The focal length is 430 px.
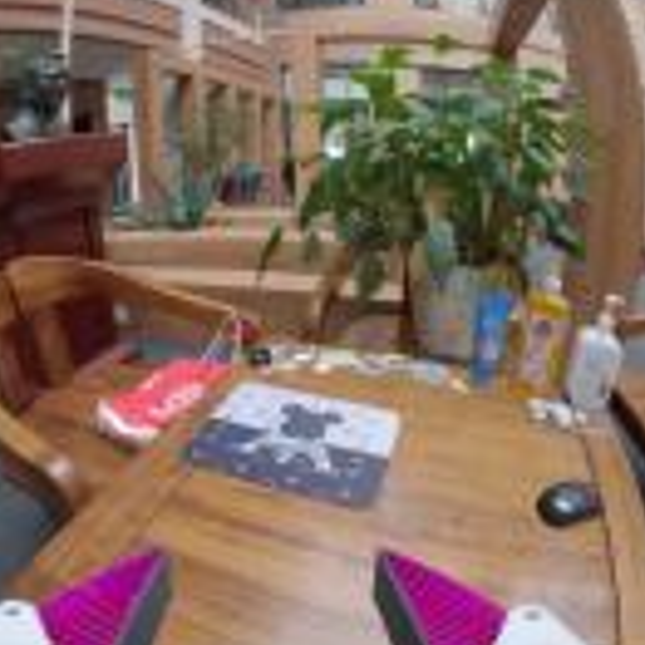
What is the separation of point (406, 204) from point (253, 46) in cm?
783.1

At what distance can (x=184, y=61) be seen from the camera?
5.236 metres

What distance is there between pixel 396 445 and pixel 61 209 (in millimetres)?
1512

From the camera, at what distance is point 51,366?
38.80 inches

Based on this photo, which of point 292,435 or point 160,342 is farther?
point 160,342

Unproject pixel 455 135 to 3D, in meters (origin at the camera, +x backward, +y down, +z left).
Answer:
(-1.145, -0.564, -0.400)

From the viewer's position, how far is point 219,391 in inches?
25.80

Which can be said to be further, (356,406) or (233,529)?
(356,406)

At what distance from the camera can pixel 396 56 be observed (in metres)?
0.966

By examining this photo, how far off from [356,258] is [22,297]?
1.012m

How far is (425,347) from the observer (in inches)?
47.73

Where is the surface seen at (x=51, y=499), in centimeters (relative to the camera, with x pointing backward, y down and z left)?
(-50.7, 25.0, 40.0)

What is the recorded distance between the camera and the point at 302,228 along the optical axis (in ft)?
4.326

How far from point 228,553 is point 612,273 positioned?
5.890 ft

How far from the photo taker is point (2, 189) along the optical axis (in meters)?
1.072

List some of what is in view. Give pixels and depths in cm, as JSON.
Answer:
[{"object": "patterned mousepad", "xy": [297, 445], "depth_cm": 53.3}, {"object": "wooden tabletop", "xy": [312, 588], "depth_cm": 33.6}]

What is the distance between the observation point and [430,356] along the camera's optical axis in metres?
1.189

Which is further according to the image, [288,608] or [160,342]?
[160,342]
